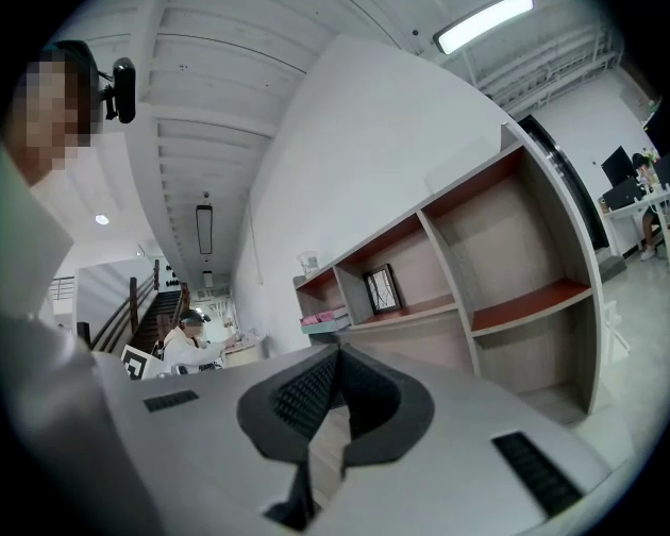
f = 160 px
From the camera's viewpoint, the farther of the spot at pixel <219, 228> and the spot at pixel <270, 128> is the spot at pixel <219, 228>.
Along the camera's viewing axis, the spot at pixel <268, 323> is 159 centimeters out.
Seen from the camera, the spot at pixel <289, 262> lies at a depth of 106 centimeters.
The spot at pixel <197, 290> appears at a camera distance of 380 centimeters.
